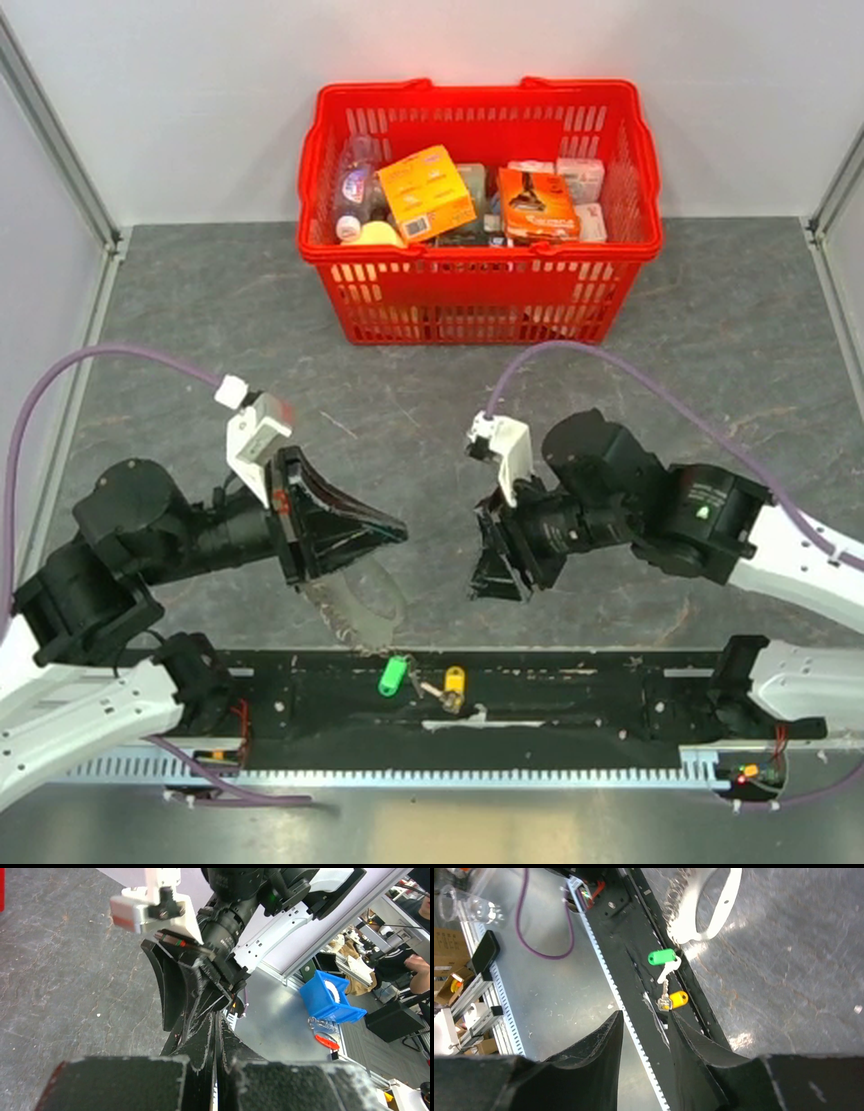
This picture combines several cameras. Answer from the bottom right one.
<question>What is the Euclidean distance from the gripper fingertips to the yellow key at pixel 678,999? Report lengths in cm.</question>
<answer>about 20.4 centimetres</answer>
